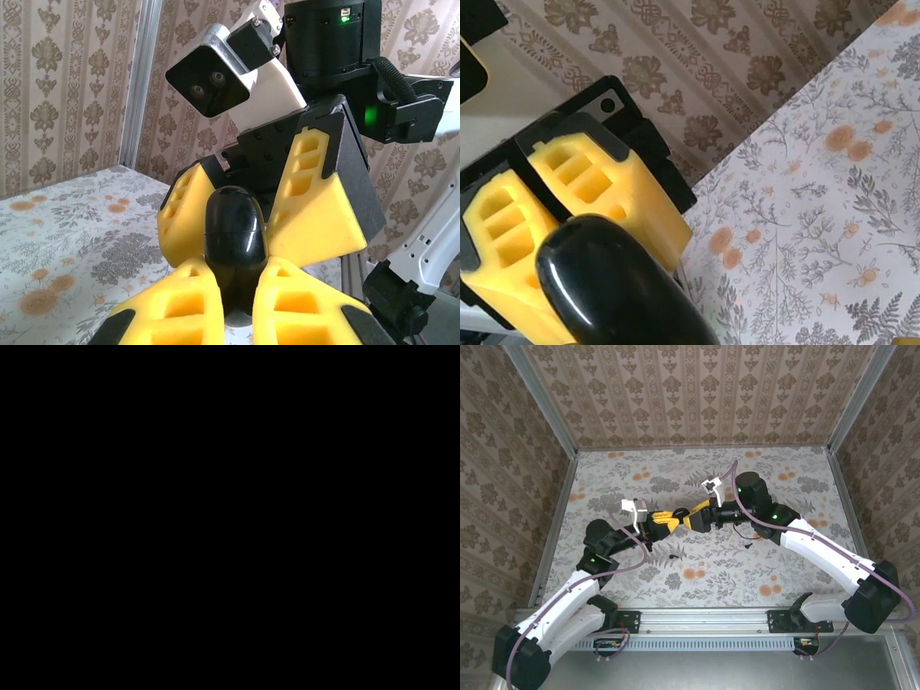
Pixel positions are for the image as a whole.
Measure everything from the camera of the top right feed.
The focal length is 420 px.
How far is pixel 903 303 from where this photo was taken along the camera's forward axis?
1.127ft

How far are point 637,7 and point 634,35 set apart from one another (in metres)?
0.04

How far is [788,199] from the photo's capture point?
0.52 m

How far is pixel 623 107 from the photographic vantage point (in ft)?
0.61

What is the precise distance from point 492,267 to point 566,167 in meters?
0.04

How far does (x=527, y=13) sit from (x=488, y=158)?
494 mm

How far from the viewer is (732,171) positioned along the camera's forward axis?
0.63 m

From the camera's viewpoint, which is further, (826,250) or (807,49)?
(807,49)

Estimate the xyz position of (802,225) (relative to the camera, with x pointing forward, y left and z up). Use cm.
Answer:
(47.7, -13.1, -6.1)

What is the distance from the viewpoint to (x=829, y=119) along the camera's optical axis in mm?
549

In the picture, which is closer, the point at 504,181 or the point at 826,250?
the point at 504,181

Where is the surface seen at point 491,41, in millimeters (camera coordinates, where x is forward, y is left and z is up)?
(163, 70, 47)

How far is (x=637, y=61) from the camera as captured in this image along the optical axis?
25.40 inches

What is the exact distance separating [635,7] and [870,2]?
1.212 ft

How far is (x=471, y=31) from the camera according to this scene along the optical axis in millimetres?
153

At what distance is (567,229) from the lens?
0.09 meters

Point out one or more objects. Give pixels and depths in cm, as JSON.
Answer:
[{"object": "table", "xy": [908, 156], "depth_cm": 42.8}]

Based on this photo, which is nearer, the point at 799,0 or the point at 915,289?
the point at 915,289
